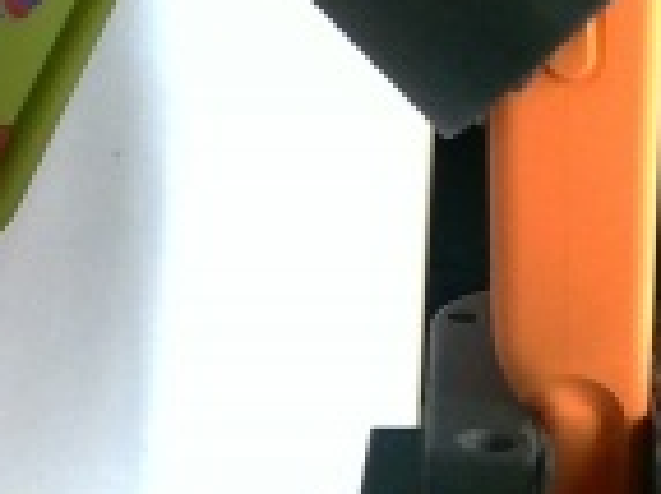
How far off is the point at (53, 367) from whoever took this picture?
Its depth is about 18.3 centimetres.

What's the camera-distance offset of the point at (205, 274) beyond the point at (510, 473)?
It's 17.0 centimetres farther away.

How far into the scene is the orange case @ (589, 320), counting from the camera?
Roughly 7.4 centimetres from the viewpoint.

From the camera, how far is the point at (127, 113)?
The camera is 20.5 centimetres from the point at (127, 113).

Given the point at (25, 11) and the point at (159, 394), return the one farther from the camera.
The point at (159, 394), I'd say.

